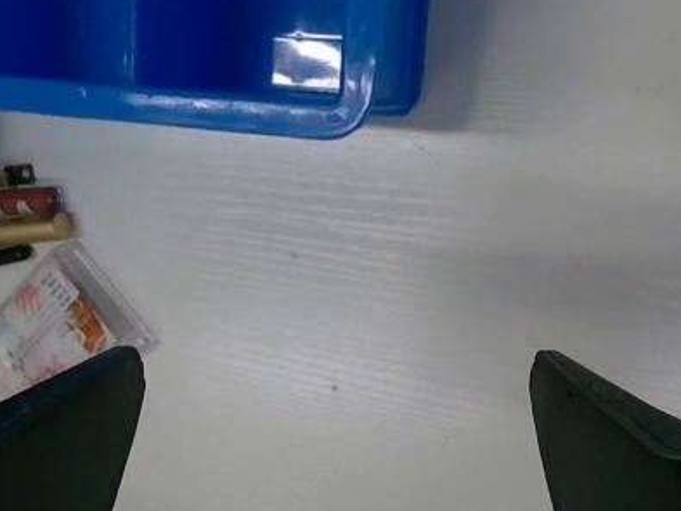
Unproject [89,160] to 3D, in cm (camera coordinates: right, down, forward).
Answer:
(-11.6, -4.4, 31.8)

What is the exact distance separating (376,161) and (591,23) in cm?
9.3

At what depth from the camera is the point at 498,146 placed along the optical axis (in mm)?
257

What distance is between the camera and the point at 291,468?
31.9 cm

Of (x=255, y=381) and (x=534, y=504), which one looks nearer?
(x=534, y=504)

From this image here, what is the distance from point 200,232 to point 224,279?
0.93 inches

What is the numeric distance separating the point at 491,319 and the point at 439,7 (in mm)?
121

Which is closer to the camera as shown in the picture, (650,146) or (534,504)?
(650,146)

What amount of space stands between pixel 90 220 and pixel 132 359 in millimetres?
195

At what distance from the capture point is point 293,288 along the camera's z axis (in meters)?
0.30

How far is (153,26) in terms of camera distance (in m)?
0.24

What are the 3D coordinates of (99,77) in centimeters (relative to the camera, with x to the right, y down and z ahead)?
(-10.6, -7.8, 30.3)

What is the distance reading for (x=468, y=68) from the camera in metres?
0.26

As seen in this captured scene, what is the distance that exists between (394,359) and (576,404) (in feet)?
0.57

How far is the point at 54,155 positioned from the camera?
0.32 meters

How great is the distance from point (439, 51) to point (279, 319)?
0.13 m

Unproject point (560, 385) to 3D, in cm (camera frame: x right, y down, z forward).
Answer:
(4.2, 2.5, 12.6)

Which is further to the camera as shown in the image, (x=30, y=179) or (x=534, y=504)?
(x=30, y=179)

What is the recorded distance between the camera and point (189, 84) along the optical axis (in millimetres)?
263

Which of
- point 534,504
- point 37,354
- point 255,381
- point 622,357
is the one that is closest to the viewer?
point 622,357

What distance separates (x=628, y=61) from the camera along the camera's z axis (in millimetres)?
236

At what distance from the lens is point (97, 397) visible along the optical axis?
0.13 meters

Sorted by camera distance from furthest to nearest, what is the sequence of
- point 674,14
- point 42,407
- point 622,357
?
point 622,357 → point 674,14 → point 42,407
